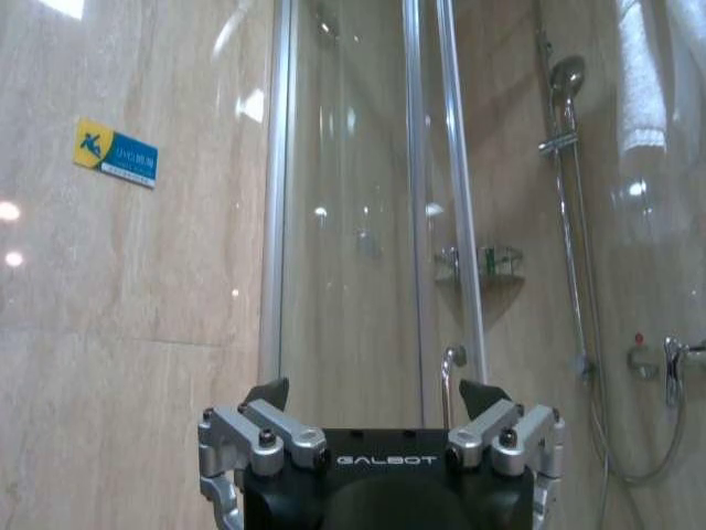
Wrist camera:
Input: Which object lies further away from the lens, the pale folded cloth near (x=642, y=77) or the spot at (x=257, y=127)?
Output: That would be the spot at (x=257, y=127).
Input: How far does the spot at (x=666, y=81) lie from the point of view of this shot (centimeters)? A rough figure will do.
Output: The depth is 43 centimeters.
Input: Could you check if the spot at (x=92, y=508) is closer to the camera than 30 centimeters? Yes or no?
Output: No
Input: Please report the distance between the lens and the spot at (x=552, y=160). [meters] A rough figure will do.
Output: It's 1.20 meters away.
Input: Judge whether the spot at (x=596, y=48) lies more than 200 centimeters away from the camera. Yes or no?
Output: No
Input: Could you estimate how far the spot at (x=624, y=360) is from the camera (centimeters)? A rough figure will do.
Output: Somewhere near 98 centimeters.
